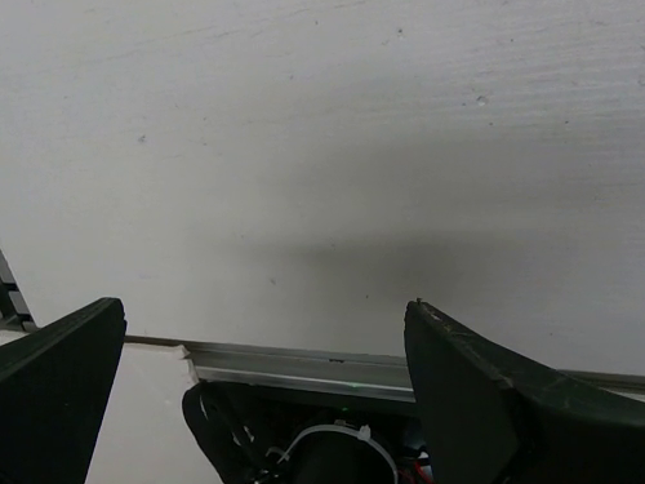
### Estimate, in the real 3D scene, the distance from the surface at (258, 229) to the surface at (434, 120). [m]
0.106

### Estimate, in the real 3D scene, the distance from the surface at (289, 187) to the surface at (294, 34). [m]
0.071

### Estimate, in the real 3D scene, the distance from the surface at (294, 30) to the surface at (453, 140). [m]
0.082

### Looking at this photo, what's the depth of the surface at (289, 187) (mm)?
254

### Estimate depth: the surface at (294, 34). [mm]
220

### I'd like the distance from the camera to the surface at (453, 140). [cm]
22.1

